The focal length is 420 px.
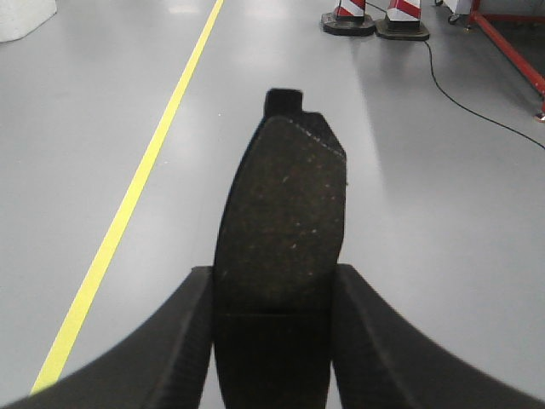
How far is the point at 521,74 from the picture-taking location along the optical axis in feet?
8.633

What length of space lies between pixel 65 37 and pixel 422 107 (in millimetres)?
2393

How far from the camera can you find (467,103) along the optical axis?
234.3 centimetres

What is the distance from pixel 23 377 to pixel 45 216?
0.633 m

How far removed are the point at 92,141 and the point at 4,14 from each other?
153.7 cm

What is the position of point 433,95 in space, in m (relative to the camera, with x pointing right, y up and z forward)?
(0.922, 0.553, 2.415)

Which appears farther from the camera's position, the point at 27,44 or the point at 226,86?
the point at 27,44

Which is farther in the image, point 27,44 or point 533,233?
point 27,44

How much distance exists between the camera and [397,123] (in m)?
2.158

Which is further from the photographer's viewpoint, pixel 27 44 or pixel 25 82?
pixel 27 44

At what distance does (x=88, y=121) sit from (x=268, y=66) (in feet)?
3.717

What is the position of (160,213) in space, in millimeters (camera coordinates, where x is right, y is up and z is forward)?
(-422, -82, 1591)

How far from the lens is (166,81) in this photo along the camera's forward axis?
7.986 ft

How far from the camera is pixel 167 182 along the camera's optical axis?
1732 mm

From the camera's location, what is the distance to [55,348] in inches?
46.43

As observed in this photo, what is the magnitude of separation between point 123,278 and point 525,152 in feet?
6.007

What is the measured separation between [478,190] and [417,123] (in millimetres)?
550

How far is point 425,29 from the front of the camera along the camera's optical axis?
3100mm

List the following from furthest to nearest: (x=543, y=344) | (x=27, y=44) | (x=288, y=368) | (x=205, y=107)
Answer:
(x=27, y=44), (x=205, y=107), (x=543, y=344), (x=288, y=368)

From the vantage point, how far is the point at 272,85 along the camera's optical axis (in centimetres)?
238.7

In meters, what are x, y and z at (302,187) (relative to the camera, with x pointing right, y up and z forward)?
(0.008, 0.001, 0.117)

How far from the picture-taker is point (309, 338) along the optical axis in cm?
12.1

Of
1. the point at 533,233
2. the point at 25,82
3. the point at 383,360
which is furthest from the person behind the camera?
the point at 25,82
